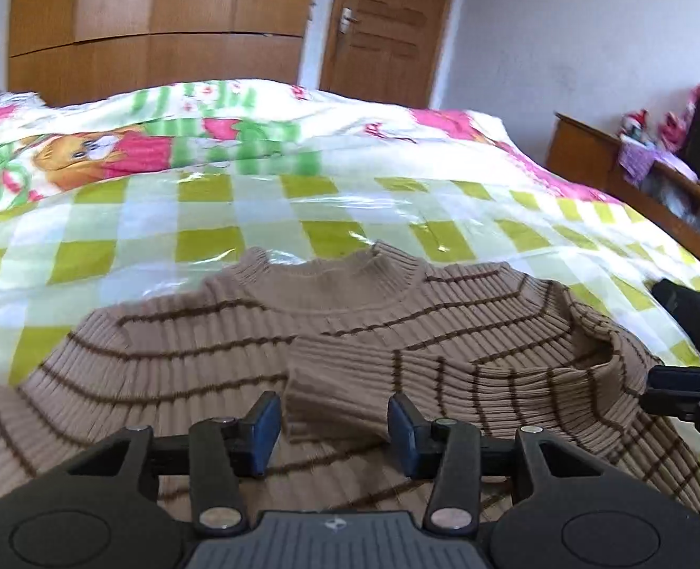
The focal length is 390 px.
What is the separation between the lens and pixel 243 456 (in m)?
0.088

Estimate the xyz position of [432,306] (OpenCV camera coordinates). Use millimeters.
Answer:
(63, 17, 293)

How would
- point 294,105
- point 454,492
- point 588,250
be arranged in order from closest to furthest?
point 454,492
point 588,250
point 294,105

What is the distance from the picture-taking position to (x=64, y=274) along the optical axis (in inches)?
9.75

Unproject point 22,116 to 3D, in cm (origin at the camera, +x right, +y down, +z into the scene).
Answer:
(-74.5, -40.7, 60.9)

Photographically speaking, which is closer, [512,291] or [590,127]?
[512,291]

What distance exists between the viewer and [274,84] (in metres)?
0.910

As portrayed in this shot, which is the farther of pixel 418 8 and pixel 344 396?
pixel 418 8

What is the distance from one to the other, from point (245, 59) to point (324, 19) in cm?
82.3

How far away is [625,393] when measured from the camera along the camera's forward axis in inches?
8.38

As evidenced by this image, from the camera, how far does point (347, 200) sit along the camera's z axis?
411mm

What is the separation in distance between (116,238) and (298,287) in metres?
0.171

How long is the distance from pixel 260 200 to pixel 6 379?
0.284m

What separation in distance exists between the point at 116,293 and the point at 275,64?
6.653 feet

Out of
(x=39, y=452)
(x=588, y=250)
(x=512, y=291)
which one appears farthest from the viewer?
(x=588, y=250)

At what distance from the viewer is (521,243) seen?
409 millimetres

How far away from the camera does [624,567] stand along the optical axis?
0.119ft

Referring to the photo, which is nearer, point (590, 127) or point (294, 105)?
point (294, 105)

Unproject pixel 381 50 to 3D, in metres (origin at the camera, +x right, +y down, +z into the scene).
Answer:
(0.235, -1.679, 2.460)

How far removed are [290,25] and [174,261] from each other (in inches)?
79.16

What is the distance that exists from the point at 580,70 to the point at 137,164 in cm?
216.9

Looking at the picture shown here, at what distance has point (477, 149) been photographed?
23.88 inches

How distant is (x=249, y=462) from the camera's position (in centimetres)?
8.8
